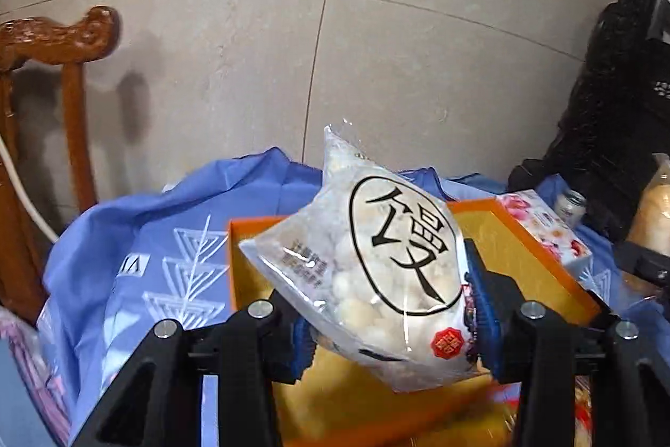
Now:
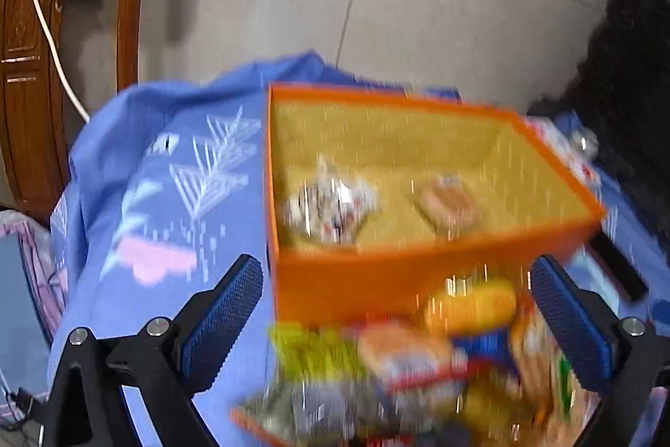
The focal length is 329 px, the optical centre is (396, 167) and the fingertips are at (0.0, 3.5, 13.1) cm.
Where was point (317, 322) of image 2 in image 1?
out of view
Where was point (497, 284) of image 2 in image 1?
[484, 419]
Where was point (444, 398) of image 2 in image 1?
out of view
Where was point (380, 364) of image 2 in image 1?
out of view
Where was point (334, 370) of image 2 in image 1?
out of view
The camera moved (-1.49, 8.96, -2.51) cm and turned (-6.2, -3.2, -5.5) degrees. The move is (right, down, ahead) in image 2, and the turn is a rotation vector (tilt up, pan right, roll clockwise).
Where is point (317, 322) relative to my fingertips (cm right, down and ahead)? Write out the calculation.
Match in image 1: out of view, so can't triangulate
Estimated depth ~ 23.8 cm
Right of the camera ~ -6.4 cm
Down from the camera ~ 12.5 cm
From the fingertips = (right, down, depth) - fingertips = (-6.4, 12.5, 23.8) - (0.0, 3.5, 13.1) = (-6.4, 9.0, 10.7) cm
If I closed now, would that point be between the fingertips? no
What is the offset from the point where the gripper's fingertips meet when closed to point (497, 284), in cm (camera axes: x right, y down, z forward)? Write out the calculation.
Match in image 1: (484, 419)
Lens distortion: too large to triangulate
Estimated depth ~ 24.1 cm
Right of the camera ~ 8.0 cm
Down from the camera ~ 9.3 cm
From the fingertips = (right, down, depth) - fingertips = (8.0, 9.3, 24.1) - (0.0, 3.5, 13.1) = (8.0, 5.8, 11.0) cm
If I closed now, would that point be between the fingertips? no
